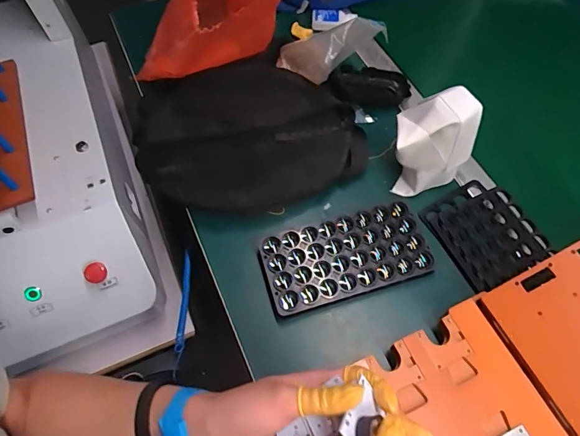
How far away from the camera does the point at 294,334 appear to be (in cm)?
47.4

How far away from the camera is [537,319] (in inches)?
16.01

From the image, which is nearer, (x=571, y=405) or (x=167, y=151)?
(x=571, y=405)

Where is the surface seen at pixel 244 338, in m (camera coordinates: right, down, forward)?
(-0.052, 0.139, 0.473)

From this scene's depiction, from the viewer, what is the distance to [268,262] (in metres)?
0.488

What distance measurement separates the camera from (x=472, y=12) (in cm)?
83.3

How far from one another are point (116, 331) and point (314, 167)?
0.401 meters

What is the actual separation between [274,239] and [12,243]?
1.159 feet

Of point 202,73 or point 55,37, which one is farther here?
point 55,37

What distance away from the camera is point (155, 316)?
65.6cm

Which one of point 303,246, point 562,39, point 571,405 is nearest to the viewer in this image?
point 571,405

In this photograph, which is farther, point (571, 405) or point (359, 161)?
point (359, 161)

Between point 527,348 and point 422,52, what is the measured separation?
0.690 m

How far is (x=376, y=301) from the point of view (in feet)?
1.601

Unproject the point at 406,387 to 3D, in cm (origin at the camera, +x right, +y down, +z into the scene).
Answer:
(11.6, 16.8, 40.9)

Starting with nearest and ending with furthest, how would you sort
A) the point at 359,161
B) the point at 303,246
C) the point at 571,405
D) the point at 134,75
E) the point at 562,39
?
the point at 571,405, the point at 303,246, the point at 359,161, the point at 134,75, the point at 562,39

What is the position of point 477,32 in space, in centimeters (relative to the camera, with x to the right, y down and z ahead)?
(38.9, -38.6, 85.3)

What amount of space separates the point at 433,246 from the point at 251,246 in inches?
9.05

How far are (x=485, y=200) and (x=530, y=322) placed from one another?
0.181 meters

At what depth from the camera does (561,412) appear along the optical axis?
0.384 meters

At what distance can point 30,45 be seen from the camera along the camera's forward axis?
747 mm

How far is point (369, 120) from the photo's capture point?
0.611 metres

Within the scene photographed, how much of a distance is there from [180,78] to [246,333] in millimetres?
381
